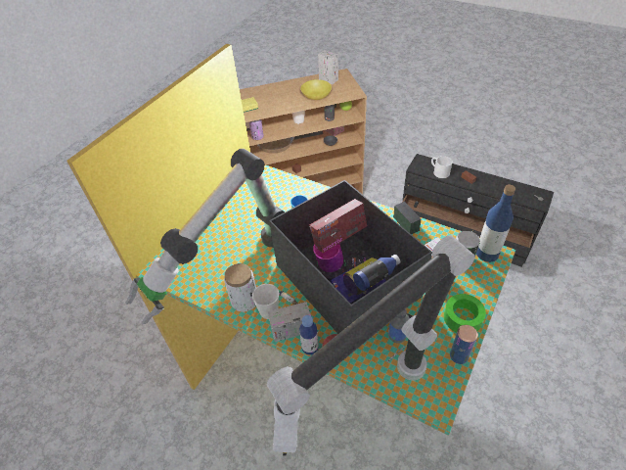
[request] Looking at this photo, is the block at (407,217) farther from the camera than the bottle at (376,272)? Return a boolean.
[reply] True
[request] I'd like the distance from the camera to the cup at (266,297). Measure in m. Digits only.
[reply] 1.50
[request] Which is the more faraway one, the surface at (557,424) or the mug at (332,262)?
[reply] surface at (557,424)
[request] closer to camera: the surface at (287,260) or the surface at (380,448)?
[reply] surface at (287,260)
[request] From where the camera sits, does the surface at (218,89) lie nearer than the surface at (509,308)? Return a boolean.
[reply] True
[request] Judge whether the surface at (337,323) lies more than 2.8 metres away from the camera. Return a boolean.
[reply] False
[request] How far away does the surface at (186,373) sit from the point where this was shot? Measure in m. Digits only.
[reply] 2.17
